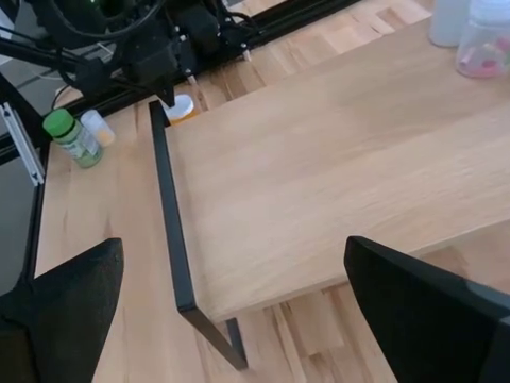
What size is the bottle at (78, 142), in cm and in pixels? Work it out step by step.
True span ≈ 10.3 cm
Opposite edges: (49, 114), (97, 161)
Span in the image = √((97 − 49)² + (161 − 114)²) = 67 px
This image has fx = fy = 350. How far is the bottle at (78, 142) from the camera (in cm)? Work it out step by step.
Depth = focal length × true span ÷ span in the image = 350 × 10.3 ÷ 67 = 53.8 cm
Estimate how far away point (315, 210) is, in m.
0.24
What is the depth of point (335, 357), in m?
0.31
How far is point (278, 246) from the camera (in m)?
0.23
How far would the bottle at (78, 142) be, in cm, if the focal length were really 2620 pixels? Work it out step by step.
Depth = focal length × true span ÷ span in the image = 2620 × 10.3 ÷ 67 = 402.8 cm
